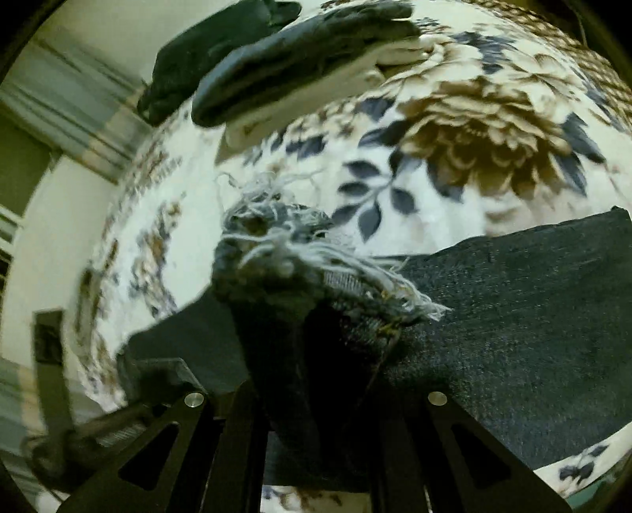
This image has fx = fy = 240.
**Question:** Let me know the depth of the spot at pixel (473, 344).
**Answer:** About 90 mm.

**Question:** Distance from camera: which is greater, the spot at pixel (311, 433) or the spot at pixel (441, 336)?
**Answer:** The spot at pixel (441, 336) is further.

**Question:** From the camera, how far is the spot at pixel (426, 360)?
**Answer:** About 97 mm.

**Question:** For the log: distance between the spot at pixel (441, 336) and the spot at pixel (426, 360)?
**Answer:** Estimated: 13 mm.

